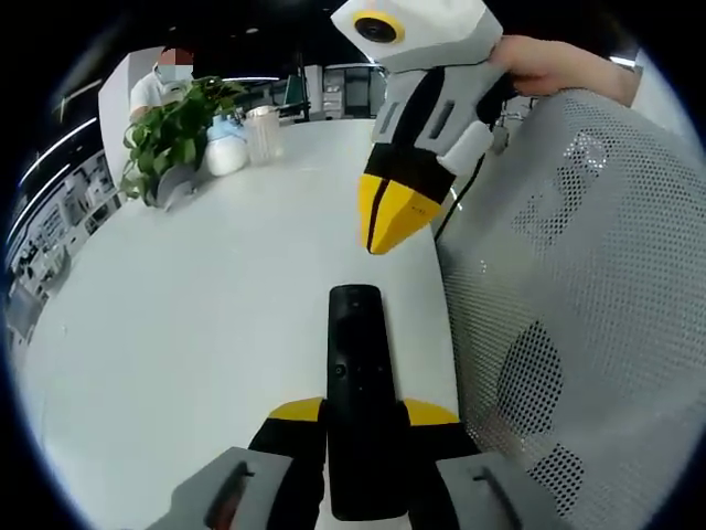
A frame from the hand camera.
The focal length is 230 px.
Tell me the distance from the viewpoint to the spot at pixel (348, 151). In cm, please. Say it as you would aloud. fifty centimetres
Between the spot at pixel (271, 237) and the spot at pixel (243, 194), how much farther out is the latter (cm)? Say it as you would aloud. ten centimetres
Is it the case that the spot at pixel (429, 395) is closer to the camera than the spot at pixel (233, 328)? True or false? true
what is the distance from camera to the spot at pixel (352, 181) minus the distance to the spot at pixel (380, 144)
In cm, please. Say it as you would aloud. twenty-two centimetres
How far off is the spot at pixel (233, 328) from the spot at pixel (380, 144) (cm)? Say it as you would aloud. seventeen centimetres
